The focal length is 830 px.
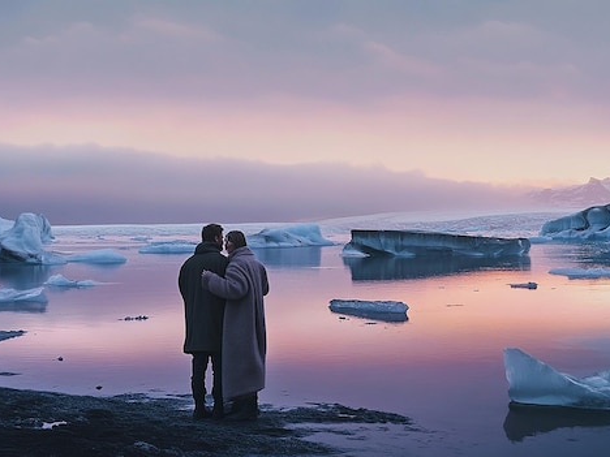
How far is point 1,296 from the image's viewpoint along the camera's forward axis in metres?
12.0

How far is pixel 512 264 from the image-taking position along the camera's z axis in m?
21.0

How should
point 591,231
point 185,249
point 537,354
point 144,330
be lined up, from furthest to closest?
point 591,231 → point 185,249 → point 144,330 → point 537,354

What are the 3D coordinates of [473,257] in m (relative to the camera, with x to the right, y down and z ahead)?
(5.18, 0.88, 25.56)

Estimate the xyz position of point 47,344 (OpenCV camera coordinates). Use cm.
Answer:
(-245, 111, 798)

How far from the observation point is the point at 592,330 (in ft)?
28.2

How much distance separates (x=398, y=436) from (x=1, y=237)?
21.1 metres

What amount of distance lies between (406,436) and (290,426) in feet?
2.11

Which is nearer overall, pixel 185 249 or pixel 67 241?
pixel 185 249

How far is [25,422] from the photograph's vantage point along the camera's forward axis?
13.9ft

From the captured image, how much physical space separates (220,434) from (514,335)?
15.9 ft

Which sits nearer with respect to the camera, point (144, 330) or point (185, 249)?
point (144, 330)

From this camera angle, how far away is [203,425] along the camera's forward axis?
14.6 feet

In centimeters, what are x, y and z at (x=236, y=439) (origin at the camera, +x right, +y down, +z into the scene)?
(-34, 104, 410)

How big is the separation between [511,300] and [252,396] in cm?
778

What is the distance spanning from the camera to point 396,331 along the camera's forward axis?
28.3ft

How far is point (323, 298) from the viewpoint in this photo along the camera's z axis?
12.5 metres

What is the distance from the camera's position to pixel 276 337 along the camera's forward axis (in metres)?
8.40

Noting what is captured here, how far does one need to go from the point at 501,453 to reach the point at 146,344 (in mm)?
4491

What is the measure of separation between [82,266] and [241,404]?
1882cm

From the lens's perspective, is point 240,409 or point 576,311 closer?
point 240,409

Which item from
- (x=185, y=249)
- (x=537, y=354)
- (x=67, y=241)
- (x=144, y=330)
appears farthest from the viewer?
(x=67, y=241)

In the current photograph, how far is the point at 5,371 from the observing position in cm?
651
